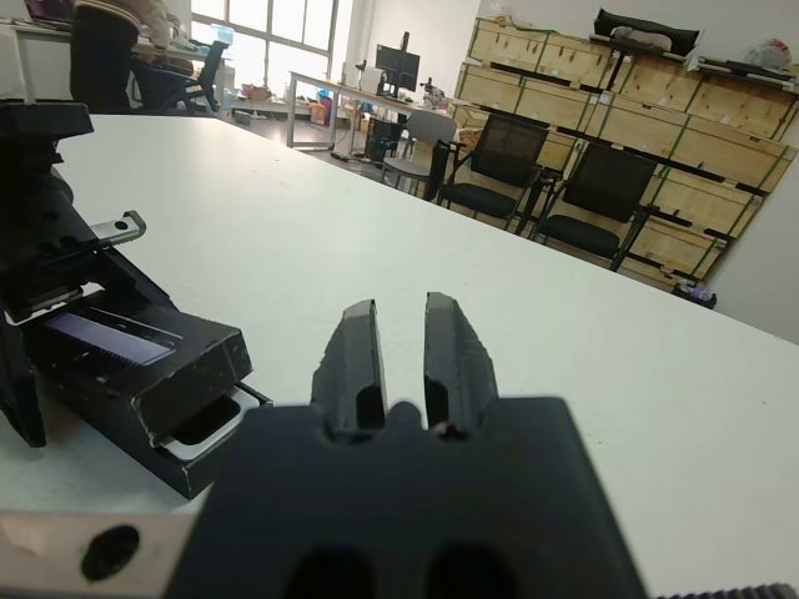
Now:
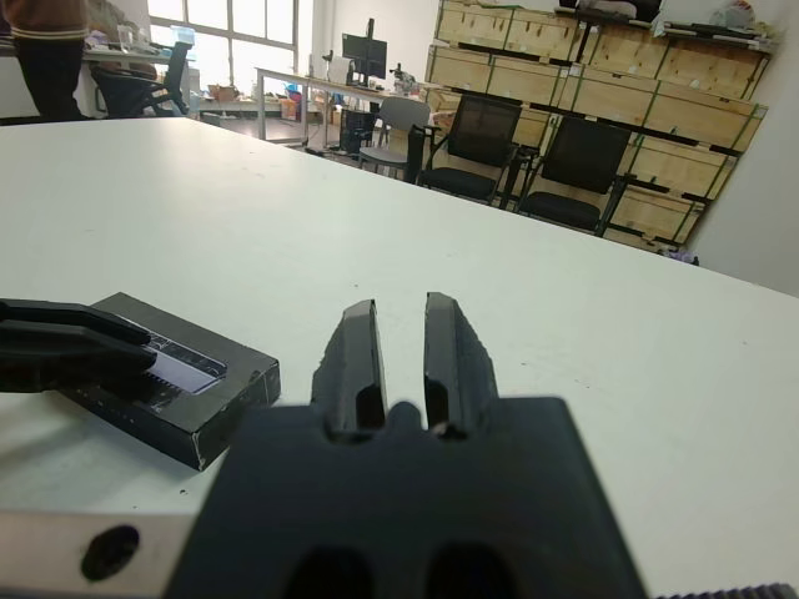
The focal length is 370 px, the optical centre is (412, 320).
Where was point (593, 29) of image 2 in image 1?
[626, 58]
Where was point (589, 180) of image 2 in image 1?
[611, 207]
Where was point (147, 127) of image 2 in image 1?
[177, 126]
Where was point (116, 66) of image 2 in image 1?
[155, 59]
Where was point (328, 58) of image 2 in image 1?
[361, 67]
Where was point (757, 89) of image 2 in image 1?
[788, 130]
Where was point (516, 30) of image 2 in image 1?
[549, 54]
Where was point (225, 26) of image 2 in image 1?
[264, 28]
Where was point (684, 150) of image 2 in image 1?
[710, 185]
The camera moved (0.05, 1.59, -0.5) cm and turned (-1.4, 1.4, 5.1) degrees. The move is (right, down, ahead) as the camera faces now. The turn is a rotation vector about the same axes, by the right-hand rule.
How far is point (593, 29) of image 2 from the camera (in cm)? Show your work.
Same point in image 1: (626, 58)
Lens distortion: small
Without the rotation = (626, 58) rotated by (1.4, -1.4, -5.1) degrees = (593, 30)
Parallax in y = 30 − 29 = 1 px, too small to triangulate
Depth by eye ≈ 221.0 cm
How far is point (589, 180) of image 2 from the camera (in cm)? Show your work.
Same point in image 1: (611, 207)
Lens distortion: small
Without the rotation = (611, 207) rotated by (1.4, -1.4, -5.1) degrees = (590, 182)
Parallax in y = 182 − 180 = 2 px, too small to triangulate
Depth by eye ≈ 223.4 cm
